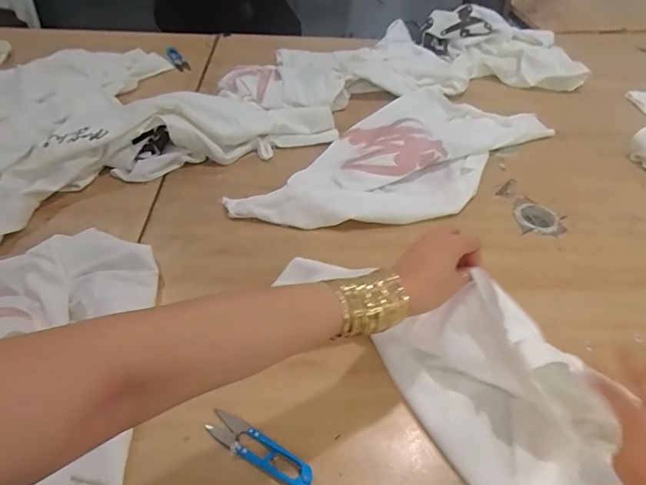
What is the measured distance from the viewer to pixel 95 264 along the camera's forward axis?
56.2 centimetres

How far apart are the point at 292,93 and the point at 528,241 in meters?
0.492

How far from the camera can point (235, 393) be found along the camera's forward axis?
18.55 inches

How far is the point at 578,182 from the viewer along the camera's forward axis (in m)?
0.756

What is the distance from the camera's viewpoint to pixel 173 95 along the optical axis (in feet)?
2.616

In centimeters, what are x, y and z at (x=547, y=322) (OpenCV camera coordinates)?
(28.4, 10.1, 55.3)

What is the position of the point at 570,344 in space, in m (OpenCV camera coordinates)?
(0.300, 0.123, 0.532)

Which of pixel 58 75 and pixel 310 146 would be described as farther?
pixel 58 75

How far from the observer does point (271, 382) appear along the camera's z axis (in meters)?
0.480

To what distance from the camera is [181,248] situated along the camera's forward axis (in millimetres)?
634

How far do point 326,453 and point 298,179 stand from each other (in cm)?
41.8

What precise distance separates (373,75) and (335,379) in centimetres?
69.2

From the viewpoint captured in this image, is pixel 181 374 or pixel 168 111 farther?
pixel 168 111

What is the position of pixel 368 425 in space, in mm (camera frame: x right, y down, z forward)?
(48, 190, 455)

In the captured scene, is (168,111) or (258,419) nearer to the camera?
(258,419)

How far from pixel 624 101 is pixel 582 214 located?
427mm

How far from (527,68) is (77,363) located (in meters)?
1.047

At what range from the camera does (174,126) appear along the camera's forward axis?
0.735 metres

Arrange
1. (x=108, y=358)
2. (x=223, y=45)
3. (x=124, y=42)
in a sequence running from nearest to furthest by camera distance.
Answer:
(x=108, y=358), (x=223, y=45), (x=124, y=42)

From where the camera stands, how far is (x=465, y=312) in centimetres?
46.4

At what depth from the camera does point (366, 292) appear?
14.90 inches

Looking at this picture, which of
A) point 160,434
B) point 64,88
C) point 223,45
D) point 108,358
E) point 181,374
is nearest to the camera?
point 108,358

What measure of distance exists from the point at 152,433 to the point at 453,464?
11.80 inches
